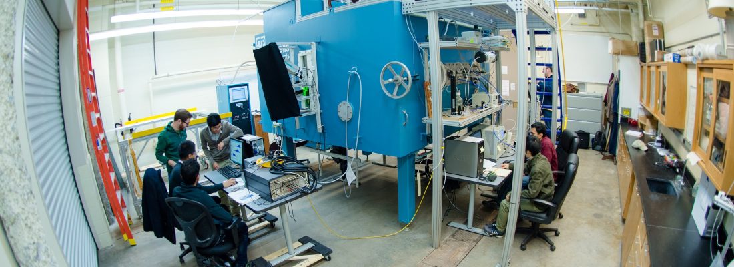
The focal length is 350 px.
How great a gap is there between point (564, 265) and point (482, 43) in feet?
7.86

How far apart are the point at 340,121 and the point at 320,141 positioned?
1.47 ft

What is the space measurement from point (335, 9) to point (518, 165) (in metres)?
2.48

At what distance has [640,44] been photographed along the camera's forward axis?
5.66m

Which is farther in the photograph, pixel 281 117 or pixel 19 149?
pixel 281 117

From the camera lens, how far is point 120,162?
6.46 meters

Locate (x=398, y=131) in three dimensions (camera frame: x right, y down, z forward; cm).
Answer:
(32, -2, 368)

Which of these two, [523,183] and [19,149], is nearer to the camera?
[19,149]

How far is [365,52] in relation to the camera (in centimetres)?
375

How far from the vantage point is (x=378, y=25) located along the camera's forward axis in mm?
3566

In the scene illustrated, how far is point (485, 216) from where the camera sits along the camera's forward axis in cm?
440

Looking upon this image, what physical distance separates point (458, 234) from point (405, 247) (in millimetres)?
659

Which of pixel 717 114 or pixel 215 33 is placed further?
pixel 215 33

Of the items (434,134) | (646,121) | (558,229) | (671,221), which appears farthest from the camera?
(646,121)

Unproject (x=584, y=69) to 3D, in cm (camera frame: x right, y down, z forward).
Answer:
(505, -150, 823)

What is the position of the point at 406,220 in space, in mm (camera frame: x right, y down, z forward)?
(457, 1002, 4070)

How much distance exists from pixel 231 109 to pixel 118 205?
3625 mm

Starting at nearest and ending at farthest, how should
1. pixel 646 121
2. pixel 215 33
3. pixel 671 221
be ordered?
1. pixel 671 221
2. pixel 646 121
3. pixel 215 33

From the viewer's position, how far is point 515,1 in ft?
8.91

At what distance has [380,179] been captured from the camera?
5.82 m

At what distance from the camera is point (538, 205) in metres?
3.51

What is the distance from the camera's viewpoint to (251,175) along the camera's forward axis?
3.29m

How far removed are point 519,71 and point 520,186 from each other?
0.97 metres
